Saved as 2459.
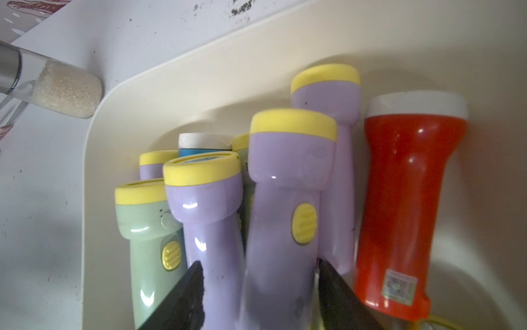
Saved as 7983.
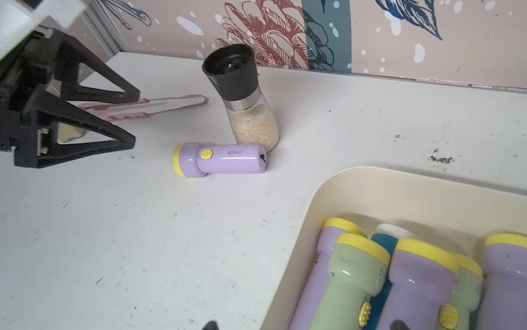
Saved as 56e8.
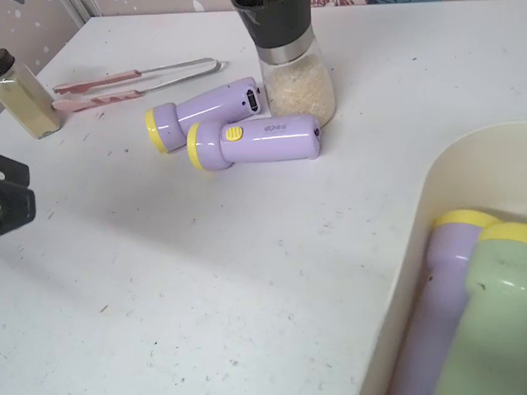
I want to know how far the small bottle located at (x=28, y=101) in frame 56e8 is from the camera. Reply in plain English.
The small bottle located at (x=28, y=101) in frame 56e8 sits about 51.4 cm away.
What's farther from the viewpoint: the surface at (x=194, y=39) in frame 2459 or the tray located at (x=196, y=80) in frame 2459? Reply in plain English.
The surface at (x=194, y=39) in frame 2459 is the farther one.
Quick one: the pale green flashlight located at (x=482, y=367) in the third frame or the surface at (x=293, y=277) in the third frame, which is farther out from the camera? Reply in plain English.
The surface at (x=293, y=277) in the third frame, I'd say.
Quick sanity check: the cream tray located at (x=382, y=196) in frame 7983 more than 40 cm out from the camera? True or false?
False.
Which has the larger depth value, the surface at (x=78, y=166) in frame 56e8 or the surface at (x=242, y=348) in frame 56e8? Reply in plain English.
The surface at (x=78, y=166) in frame 56e8 is more distant.
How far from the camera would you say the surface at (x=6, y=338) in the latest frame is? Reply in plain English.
Around 36.4 cm.
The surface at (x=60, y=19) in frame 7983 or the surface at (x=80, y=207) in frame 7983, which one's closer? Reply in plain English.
Closer: the surface at (x=60, y=19) in frame 7983
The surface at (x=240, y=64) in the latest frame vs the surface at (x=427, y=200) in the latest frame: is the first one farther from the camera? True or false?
True.
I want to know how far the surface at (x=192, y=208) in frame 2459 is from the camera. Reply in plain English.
Roughly 10.3 cm.
